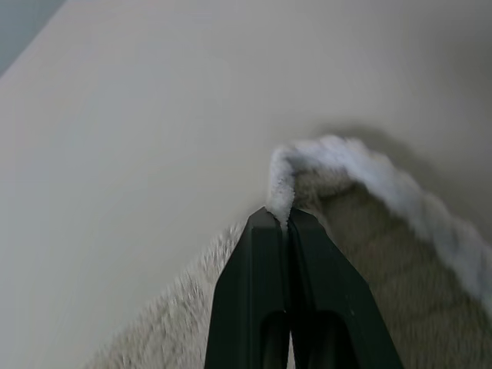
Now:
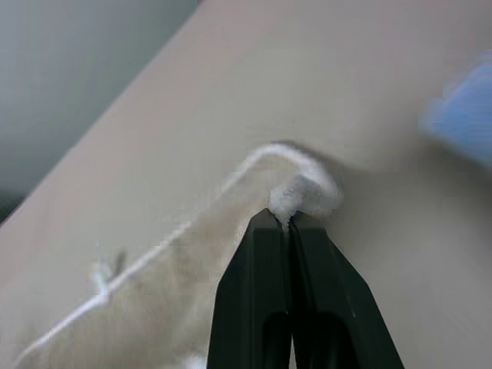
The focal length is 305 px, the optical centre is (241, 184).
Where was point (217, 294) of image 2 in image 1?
on the gripper
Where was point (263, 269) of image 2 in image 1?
on the gripper
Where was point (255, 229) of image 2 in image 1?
on the gripper
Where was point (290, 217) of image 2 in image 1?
on the gripper
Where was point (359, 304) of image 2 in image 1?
on the gripper
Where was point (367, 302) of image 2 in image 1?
on the gripper
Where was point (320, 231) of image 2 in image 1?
on the gripper
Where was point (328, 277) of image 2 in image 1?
on the gripper
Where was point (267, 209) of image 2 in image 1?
on the gripper
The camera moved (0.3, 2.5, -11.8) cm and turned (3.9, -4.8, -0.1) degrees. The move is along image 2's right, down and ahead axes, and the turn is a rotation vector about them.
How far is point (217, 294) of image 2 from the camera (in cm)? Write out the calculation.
Match in image 1: it moves with the camera, so can't triangulate
Estimated depth ≈ 6.5 cm
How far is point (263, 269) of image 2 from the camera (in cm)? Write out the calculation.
Match in image 1: it moves with the camera, so can't triangulate
Estimated depth ≈ 6.5 cm
